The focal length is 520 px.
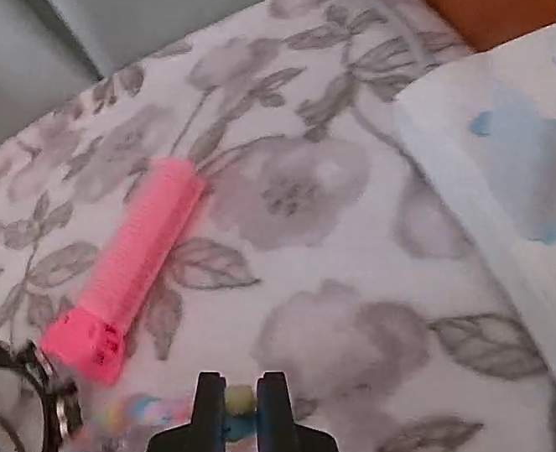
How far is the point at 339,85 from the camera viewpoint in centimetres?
25.4

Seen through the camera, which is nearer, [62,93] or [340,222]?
[340,222]

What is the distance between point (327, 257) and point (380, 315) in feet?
0.11

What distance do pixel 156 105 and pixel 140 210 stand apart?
0.11m

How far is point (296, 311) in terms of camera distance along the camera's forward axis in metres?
0.19

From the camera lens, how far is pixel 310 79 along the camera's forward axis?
0.869 ft

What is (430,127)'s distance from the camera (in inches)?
6.90

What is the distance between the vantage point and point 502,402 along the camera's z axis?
143mm

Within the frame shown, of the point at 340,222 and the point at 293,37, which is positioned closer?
the point at 340,222

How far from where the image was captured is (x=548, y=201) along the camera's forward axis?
123 mm

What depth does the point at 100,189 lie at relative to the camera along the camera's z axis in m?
0.29

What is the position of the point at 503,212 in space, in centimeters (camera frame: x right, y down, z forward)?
(6.9, -0.5, 14.7)

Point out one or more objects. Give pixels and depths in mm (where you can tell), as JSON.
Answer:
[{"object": "pastel rope", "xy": [142, 411]}, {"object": "white power strip", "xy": [544, 197], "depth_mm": 122}, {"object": "pink hair roller", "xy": [142, 264], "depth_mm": 217}]

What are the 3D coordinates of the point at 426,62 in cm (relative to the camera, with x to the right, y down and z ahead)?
(7.4, -8.0, 23.8)

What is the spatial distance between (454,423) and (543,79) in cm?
10.3

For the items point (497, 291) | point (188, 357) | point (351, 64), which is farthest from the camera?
point (351, 64)

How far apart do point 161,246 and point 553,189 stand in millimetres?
163

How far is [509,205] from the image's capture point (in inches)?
5.55
